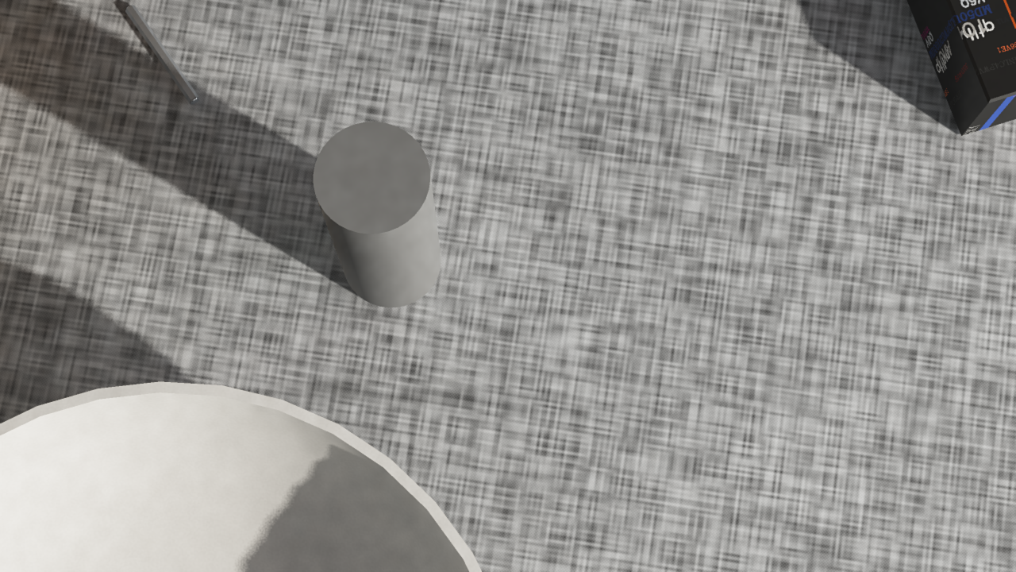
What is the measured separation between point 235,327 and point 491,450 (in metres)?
0.087

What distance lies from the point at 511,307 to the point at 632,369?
1.64 inches

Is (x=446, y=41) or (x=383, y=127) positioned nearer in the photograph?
(x=383, y=127)

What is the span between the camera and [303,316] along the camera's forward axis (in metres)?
0.525

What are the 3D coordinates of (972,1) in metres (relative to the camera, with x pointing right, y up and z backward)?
(0.140, 0.086, -0.516)

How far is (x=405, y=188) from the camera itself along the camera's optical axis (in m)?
0.445

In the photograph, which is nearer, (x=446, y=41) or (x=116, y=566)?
(x=116, y=566)

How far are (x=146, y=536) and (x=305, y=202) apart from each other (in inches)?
4.45

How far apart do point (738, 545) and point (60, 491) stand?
0.199 metres

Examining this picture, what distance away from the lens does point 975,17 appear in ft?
1.690

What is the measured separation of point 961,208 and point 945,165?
0.048ft

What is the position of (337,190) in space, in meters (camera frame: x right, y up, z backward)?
(-0.044, 0.025, -0.445)

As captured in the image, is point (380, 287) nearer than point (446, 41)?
Yes

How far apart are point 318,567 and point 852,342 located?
17.5 centimetres

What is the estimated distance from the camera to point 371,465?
466 millimetres

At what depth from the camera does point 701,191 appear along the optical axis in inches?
21.08

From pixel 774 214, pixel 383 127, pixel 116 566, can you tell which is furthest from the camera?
pixel 774 214

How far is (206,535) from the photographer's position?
50.1 centimetres

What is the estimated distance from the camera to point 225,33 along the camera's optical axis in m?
0.547

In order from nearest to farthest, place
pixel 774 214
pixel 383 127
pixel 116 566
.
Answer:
pixel 383 127 → pixel 116 566 → pixel 774 214

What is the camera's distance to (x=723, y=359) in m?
0.523

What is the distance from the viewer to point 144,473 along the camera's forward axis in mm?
493

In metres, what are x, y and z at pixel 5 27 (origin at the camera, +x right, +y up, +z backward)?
(-0.161, 0.083, -0.547)
